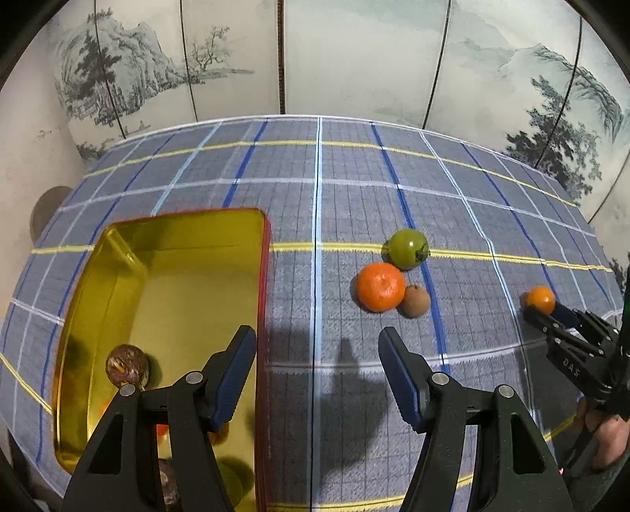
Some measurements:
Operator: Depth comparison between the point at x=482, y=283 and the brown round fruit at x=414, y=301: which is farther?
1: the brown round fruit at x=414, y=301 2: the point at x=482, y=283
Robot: 2
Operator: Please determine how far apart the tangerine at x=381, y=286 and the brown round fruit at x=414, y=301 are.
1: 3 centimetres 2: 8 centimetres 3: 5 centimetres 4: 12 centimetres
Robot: 1
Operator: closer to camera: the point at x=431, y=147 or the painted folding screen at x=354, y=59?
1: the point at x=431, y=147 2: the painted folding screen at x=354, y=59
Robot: 1
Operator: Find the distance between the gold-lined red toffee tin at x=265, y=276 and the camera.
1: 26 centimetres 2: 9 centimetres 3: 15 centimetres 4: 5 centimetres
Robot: 3
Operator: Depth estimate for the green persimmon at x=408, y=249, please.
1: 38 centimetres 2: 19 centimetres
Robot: 2
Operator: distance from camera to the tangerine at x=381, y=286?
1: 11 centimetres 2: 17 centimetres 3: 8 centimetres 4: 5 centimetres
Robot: 2
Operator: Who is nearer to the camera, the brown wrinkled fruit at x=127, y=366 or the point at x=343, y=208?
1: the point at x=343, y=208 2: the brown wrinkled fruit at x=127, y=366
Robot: 2
